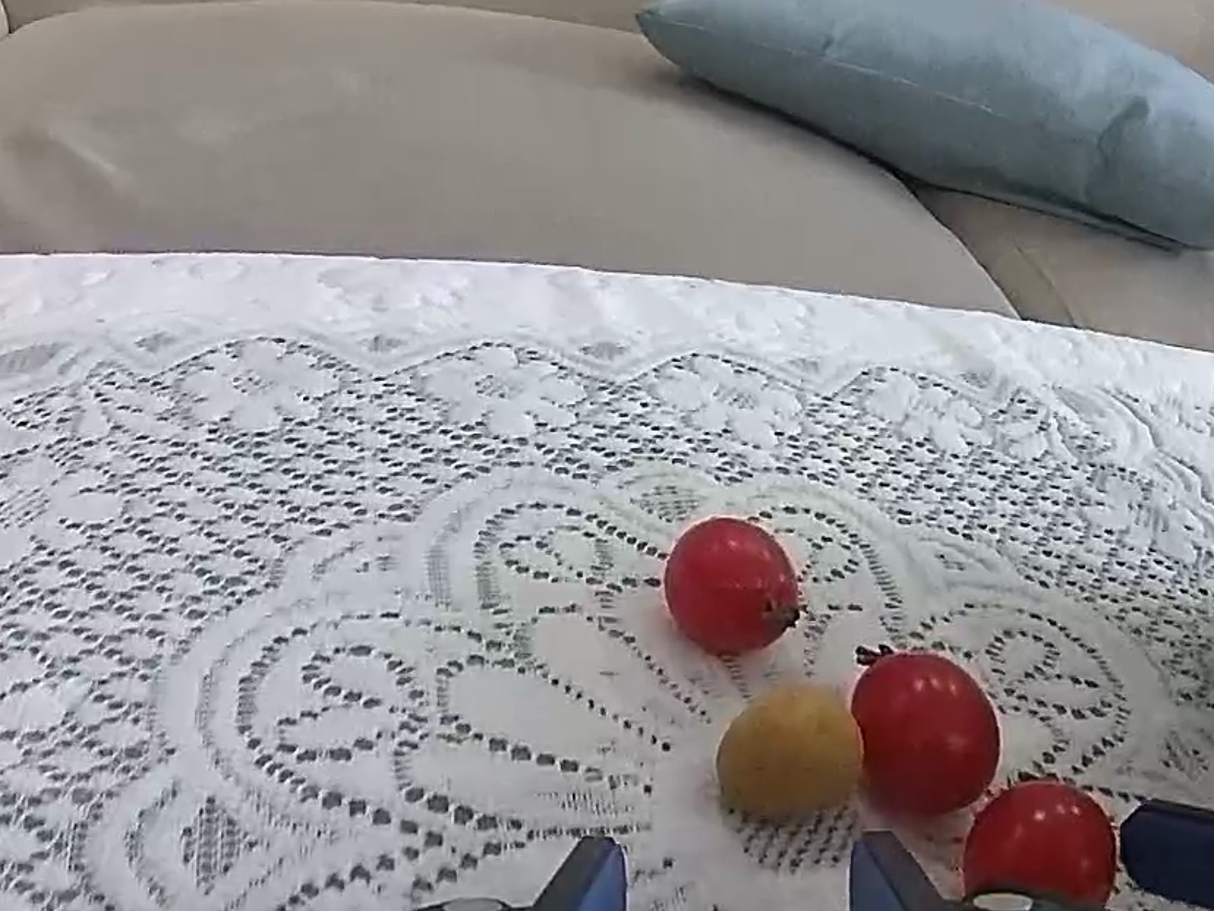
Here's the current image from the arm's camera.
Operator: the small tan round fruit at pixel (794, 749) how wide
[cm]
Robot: Around 2.8cm.
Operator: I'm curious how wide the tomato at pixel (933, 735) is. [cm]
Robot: Around 2.8cm.
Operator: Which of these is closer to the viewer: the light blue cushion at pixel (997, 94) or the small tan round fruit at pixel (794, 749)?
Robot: The small tan round fruit.
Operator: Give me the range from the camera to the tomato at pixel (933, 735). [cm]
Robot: Around 21.4cm.
